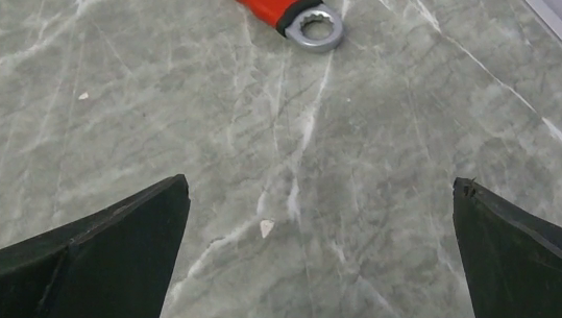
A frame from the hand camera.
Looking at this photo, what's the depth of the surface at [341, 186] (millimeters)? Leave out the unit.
224
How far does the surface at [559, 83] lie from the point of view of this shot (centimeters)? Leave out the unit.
23.4
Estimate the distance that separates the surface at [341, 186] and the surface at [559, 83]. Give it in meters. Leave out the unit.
0.137
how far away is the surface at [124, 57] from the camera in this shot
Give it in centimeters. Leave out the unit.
27.8
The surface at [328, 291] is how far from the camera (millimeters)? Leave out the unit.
203
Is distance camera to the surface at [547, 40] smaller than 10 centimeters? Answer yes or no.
no
